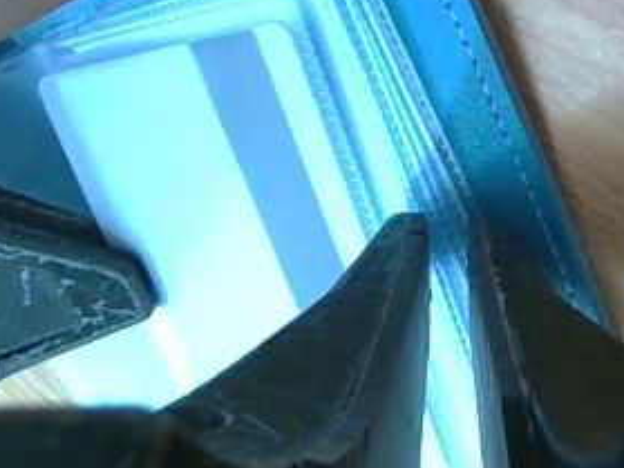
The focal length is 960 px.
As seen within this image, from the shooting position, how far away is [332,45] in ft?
0.490

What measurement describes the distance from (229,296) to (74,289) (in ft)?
0.089

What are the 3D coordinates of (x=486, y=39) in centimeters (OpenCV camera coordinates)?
(2.5, -2.8, 13.4)

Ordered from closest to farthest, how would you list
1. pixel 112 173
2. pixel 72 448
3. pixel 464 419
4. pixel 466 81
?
1. pixel 72 448
2. pixel 466 81
3. pixel 464 419
4. pixel 112 173

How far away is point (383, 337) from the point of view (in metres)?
0.096

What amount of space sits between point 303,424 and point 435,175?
80 millimetres

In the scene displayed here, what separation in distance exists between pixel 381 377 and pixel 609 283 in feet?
0.218

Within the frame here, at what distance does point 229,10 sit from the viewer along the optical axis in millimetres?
160

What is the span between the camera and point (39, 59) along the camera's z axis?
0.668 feet

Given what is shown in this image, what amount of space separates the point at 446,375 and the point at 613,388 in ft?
0.275

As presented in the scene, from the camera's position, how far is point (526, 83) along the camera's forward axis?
0.448 feet

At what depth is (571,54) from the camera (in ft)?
0.426

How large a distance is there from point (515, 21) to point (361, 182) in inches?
1.51

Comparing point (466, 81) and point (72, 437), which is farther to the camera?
point (466, 81)

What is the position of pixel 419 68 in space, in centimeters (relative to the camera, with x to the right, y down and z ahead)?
(1.6, -2.5, 14.2)

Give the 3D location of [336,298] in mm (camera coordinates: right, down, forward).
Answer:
(3, 7, 107)

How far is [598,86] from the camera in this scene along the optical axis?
12.9 cm

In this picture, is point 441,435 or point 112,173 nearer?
point 441,435

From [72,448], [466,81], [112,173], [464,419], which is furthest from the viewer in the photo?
[112,173]

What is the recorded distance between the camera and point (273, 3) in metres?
0.153

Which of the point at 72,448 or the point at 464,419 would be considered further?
the point at 464,419

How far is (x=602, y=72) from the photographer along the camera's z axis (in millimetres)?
128

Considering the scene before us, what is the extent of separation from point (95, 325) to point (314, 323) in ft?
0.316
